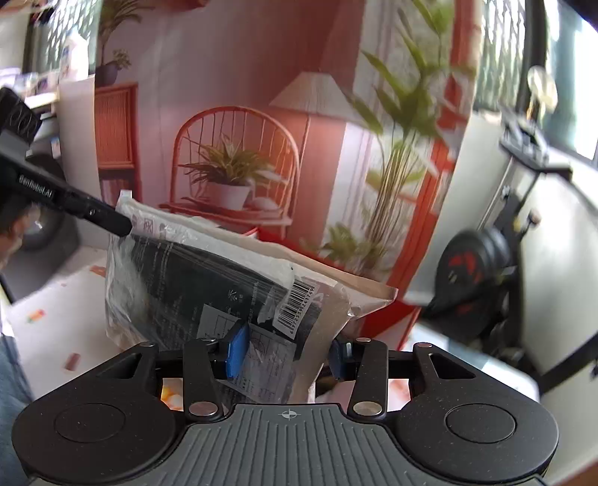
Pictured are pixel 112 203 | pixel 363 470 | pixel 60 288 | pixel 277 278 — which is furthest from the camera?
pixel 112 203

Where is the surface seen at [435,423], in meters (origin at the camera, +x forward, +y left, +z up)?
(0.048, -0.034, -0.036)

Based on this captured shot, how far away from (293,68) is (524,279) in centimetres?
98.0

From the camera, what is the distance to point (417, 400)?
0.188 ft

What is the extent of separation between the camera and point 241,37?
596mm

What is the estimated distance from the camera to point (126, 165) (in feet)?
2.73

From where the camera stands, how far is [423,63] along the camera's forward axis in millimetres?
585

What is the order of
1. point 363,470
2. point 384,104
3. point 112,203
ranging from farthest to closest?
point 112,203 → point 384,104 → point 363,470

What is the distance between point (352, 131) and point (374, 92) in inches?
5.52

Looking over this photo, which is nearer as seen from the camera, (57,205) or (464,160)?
(57,205)

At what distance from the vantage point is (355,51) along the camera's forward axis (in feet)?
1.96

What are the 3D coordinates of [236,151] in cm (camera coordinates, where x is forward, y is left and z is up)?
(80.2, 14.8, 33.9)

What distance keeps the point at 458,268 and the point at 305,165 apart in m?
0.78

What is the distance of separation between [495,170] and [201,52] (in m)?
1.33

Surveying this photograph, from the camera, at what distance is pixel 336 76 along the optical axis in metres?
0.65

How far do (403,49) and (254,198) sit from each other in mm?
673

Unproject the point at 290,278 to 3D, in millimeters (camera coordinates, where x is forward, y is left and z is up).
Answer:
(143, -3, -8)

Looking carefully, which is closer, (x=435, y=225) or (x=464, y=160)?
(x=435, y=225)

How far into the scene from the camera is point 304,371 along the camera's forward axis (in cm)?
12.5

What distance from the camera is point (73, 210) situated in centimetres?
17.2

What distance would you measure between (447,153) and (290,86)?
0.52 metres

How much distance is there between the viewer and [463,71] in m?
0.57

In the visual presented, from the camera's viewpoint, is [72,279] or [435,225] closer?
[72,279]
